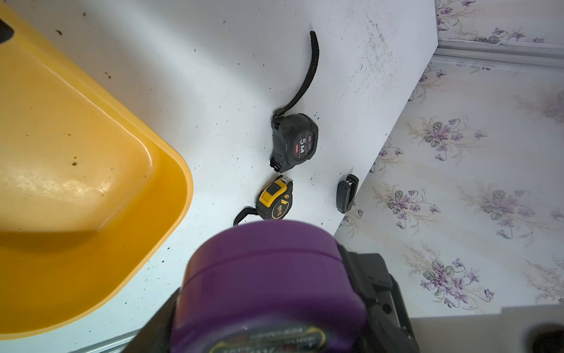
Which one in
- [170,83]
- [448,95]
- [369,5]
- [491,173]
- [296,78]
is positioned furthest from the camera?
[448,95]

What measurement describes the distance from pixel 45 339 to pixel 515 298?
84.3cm

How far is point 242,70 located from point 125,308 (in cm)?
32.1

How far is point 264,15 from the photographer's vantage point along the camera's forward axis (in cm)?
22.8

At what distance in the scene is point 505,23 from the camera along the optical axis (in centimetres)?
49.5

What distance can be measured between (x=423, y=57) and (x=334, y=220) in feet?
1.512

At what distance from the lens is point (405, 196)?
65.7 cm

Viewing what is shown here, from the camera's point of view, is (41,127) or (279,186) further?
(279,186)

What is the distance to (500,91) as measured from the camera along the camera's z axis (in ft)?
1.841

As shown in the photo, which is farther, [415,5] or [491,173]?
[491,173]

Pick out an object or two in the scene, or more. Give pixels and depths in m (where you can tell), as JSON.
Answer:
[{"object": "purple tape measure", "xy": [270, 277]}, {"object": "black stapler", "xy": [346, 193], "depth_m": 0.537}, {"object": "black tape measure", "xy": [297, 142], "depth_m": 0.294}]

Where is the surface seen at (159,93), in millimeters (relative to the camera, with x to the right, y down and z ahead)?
(-114, -72, 192)

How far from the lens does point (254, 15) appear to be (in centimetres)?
22.1

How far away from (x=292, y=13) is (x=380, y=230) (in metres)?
0.630

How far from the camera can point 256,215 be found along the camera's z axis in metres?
0.362

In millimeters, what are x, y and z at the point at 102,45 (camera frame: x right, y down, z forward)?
(-136, -92, 153)

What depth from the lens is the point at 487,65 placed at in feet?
1.911

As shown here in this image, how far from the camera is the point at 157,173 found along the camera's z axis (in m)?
0.210
